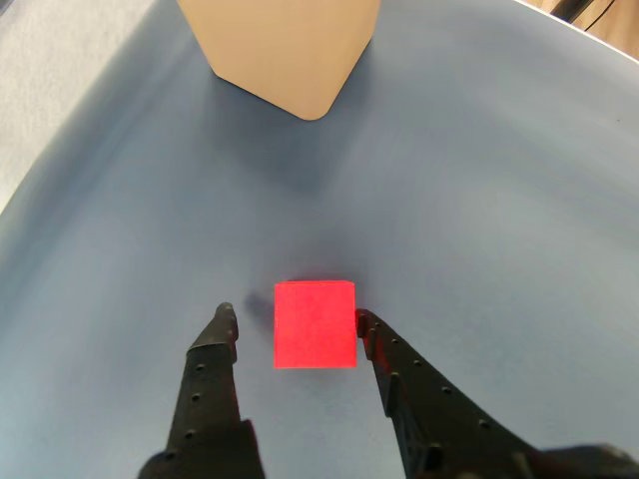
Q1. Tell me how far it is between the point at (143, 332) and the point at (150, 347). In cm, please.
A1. 1.0

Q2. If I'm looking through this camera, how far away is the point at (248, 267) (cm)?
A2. 14.6

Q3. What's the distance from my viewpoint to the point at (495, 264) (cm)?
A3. 13.9

